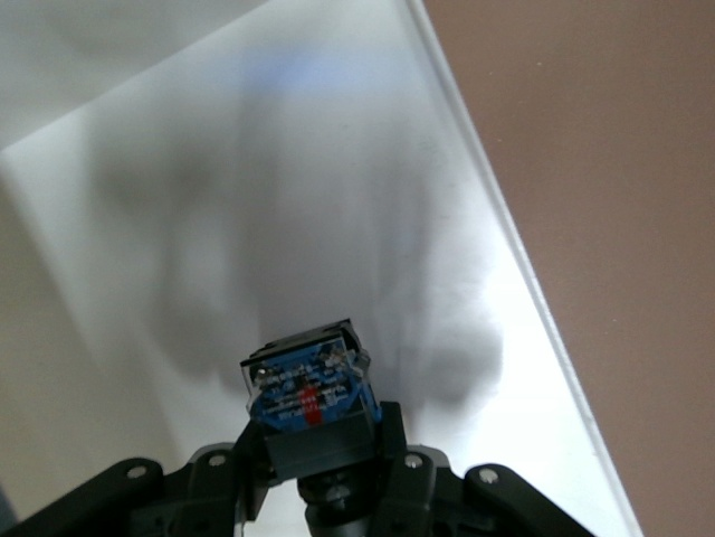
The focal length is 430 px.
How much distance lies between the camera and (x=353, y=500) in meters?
0.128

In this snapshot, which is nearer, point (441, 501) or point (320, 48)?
point (441, 501)

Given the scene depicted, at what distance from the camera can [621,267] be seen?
34.3cm

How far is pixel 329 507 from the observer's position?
5.06 inches

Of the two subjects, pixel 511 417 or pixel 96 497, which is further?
pixel 511 417

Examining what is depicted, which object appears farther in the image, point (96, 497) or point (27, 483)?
point (27, 483)

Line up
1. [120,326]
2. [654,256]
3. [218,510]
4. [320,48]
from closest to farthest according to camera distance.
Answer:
[218,510], [320,48], [120,326], [654,256]

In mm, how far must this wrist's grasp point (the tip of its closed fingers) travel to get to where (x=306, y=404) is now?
41

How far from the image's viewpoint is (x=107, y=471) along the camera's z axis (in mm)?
111

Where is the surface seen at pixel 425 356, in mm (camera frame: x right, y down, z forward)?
(24, 32, 163)

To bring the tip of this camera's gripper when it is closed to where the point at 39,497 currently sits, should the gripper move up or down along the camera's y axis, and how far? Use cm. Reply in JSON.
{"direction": "down", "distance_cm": 4.3}

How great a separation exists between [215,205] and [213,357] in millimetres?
60

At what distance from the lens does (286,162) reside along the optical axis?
0.528 feet

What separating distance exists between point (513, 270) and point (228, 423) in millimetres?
126

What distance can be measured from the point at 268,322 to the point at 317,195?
0.172 feet

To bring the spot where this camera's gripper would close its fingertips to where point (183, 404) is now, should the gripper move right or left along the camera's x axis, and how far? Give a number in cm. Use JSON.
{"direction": "left", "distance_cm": 6.1}

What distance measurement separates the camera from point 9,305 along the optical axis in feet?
0.593

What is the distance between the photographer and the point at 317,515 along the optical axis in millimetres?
129

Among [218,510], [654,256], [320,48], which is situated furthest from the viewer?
[654,256]

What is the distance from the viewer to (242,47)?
158 mm

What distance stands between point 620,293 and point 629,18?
0.210 m

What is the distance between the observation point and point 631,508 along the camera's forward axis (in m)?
0.363

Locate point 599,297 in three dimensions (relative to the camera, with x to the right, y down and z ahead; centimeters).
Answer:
(19.3, 2.2, 34.7)

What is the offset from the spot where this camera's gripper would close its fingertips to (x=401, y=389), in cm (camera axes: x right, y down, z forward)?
(2.7, -1.4, 0.1)

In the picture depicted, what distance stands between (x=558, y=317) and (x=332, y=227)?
26.4cm

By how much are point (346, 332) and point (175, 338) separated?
7.5 centimetres

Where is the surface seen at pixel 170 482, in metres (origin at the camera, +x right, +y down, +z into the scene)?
(-0.050, 0.056, 0.113)
